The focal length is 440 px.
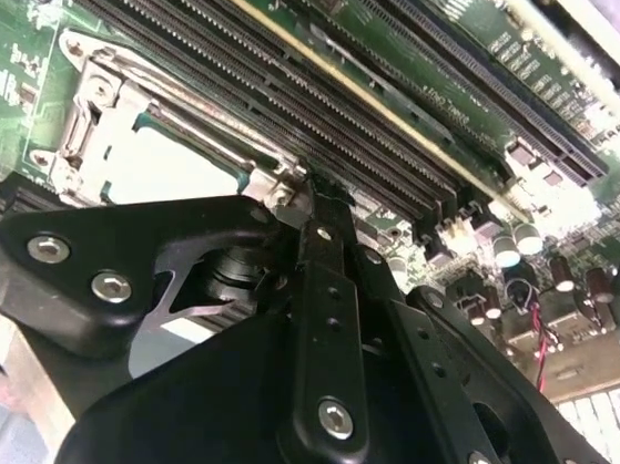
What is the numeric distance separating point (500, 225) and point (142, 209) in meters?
0.10

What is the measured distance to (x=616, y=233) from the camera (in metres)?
0.16

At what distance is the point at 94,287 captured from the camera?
0.221ft

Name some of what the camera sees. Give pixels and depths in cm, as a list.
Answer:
- cpu (160, 167): 15.2 cm

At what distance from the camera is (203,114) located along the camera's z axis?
0.14 m

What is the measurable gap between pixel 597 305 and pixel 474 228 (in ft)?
0.24

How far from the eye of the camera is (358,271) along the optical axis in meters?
0.11

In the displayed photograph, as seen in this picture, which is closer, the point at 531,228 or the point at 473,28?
the point at 473,28

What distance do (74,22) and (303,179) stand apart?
0.280ft

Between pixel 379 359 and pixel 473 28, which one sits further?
pixel 473 28

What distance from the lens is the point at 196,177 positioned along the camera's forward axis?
0.15m

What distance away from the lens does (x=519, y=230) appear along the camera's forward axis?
0.521 ft

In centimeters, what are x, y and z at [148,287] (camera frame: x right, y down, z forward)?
(-2.7, 0.9, 7.3)

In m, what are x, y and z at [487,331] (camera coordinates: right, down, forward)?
(0.076, 0.043, 0.192)

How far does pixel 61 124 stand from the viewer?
0.501ft

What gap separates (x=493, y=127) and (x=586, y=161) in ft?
0.09

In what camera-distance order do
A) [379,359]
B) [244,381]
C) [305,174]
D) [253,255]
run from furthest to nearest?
[305,174]
[253,255]
[379,359]
[244,381]

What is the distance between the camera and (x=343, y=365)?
2.88 inches
